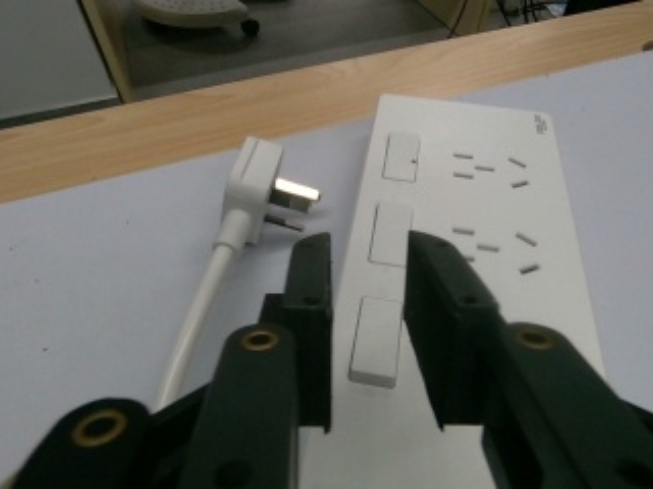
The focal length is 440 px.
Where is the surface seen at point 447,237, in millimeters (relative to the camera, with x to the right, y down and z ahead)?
(45, -3, 166)

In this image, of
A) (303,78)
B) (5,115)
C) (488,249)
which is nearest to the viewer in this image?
(488,249)

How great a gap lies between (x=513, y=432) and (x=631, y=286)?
155mm

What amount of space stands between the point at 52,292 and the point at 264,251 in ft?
0.288

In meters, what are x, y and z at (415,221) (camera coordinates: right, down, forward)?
(0.034, -0.009, 0.172)

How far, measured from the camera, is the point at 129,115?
0.950 ft

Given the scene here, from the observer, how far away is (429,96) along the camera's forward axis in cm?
30.5

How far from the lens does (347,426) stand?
0.406 feet

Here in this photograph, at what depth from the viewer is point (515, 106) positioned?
262 mm

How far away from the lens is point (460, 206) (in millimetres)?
176

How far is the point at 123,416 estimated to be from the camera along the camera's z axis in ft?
0.189

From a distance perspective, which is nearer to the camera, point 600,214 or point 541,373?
point 541,373

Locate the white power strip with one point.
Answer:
(494, 282)

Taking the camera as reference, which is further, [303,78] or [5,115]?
[5,115]

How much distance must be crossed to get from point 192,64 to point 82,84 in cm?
38.0

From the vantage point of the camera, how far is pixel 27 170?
10.07 inches

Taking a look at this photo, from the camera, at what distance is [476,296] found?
3.05 inches

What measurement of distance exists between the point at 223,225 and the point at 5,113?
1332 millimetres
